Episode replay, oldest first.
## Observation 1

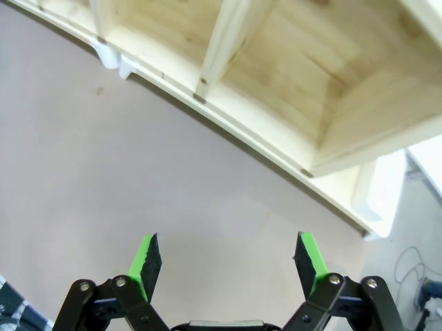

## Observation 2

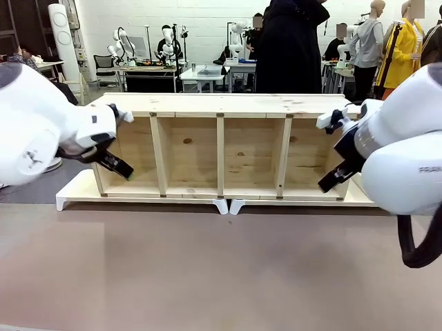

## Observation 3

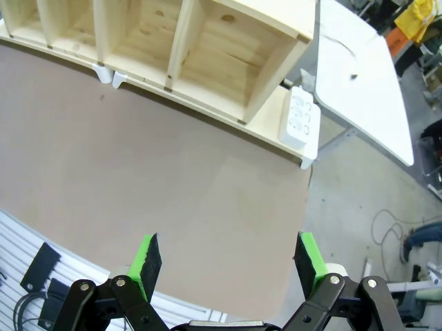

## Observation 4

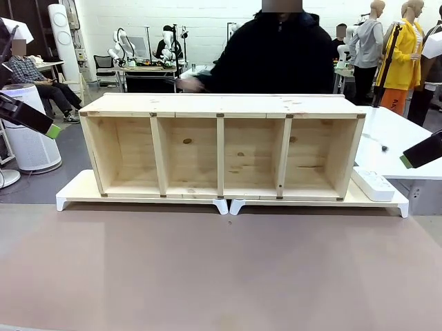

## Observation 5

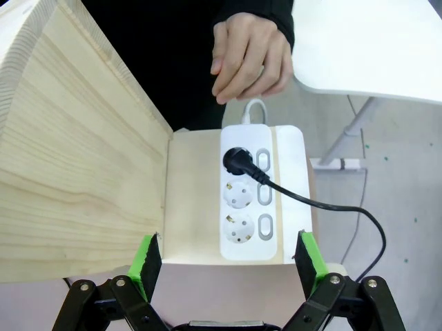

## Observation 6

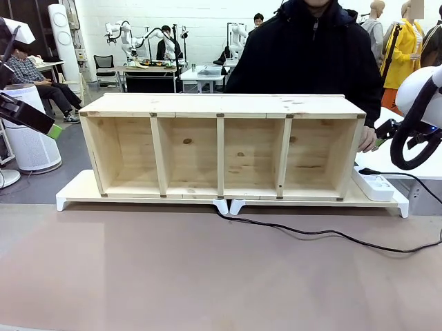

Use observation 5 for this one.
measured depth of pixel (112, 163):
217 millimetres.
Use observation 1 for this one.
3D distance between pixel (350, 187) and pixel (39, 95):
556 millimetres.
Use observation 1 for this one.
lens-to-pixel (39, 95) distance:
337 millimetres.
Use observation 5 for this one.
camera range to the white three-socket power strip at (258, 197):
301 millimetres.
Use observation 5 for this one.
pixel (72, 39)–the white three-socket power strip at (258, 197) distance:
257 millimetres.
